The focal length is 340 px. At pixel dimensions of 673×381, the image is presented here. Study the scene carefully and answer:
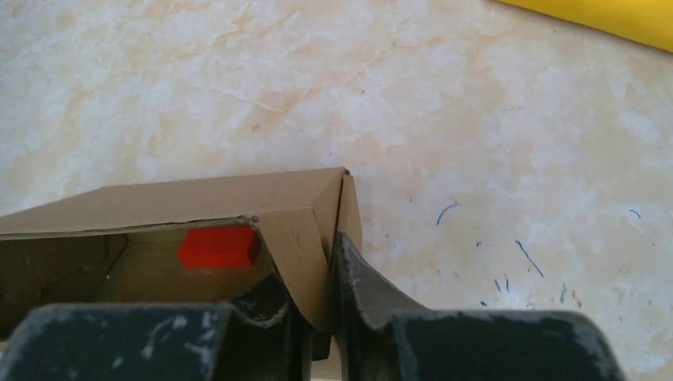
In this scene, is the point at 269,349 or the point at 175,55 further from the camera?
the point at 175,55

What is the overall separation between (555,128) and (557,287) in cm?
10.2

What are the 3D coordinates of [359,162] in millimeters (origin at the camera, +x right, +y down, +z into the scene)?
(16, -21, 242)

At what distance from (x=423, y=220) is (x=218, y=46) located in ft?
0.753

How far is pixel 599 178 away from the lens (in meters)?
0.209

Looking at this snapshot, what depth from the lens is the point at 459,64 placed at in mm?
249

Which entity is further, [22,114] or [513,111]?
[22,114]

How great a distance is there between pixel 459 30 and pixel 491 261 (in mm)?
171

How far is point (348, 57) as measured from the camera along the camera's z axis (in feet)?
0.883

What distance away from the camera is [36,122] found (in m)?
0.316

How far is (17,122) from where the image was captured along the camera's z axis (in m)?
0.321

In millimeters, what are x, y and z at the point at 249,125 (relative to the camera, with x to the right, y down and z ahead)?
(-68, -53, 269)

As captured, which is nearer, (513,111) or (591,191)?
(591,191)

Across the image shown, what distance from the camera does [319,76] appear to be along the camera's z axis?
0.269 m

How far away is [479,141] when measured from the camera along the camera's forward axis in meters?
0.230

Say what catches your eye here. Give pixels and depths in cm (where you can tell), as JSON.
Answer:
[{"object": "box", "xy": [198, 198]}, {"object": "tiny red block", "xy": [218, 246], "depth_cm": 21.3}]

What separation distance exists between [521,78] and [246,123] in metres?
0.204

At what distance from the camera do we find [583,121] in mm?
220
